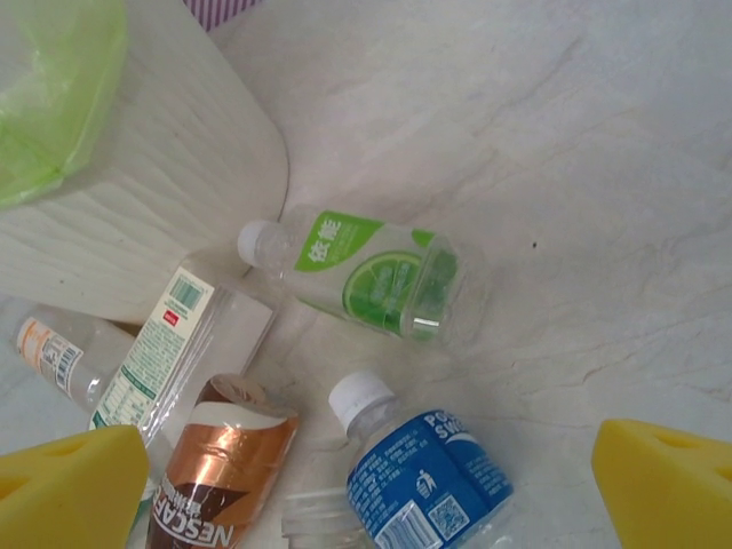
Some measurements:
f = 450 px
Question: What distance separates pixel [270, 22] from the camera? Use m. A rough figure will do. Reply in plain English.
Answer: Roughly 0.46 m from the viewpoint.

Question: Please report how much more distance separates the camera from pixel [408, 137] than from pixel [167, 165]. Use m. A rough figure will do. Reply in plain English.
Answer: Pixel [408, 137] is farther by 0.08 m.

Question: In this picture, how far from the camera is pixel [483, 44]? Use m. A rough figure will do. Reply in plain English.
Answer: Looks like 0.33 m.

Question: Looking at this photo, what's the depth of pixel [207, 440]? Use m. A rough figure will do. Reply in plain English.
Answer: It's roughly 0.23 m from the lens.

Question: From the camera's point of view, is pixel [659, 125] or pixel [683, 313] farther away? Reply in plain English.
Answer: Pixel [659, 125] sits farther back.

